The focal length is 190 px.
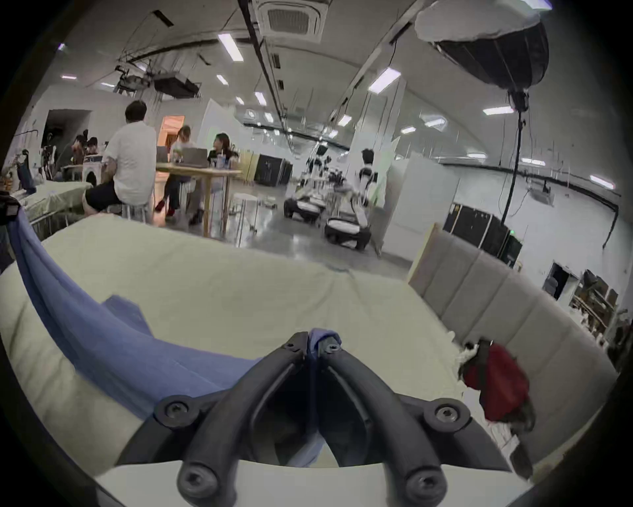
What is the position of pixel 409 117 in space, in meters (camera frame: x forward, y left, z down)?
(5.518, -3.653, -5.361)

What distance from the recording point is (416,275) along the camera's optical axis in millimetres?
912

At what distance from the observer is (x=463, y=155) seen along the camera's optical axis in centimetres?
589.0

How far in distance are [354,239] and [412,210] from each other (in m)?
1.056

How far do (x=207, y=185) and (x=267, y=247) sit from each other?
972 mm

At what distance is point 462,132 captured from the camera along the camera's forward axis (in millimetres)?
4889

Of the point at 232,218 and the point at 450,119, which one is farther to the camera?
the point at 450,119

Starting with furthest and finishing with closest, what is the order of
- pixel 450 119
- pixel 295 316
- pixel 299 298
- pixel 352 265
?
pixel 450 119 > pixel 352 265 > pixel 299 298 > pixel 295 316

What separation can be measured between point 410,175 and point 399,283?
227.9cm

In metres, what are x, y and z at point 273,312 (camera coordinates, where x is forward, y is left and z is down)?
(0.511, 0.122, 0.167)

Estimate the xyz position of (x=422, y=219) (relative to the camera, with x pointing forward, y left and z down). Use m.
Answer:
(2.695, -1.708, -0.561)

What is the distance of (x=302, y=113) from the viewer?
7.042m

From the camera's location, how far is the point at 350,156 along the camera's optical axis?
5.106 metres

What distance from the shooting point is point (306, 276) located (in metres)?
0.755

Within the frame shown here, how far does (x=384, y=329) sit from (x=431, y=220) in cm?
281.6

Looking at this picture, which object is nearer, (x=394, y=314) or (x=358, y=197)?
(x=394, y=314)

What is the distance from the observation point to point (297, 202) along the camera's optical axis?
134.31 inches

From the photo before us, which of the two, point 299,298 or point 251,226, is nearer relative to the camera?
point 299,298

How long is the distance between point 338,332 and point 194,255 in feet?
1.976

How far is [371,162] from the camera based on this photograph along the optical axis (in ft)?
8.225

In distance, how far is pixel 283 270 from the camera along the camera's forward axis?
2.447 ft

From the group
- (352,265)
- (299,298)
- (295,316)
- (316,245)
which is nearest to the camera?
(295,316)

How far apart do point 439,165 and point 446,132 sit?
5827 mm
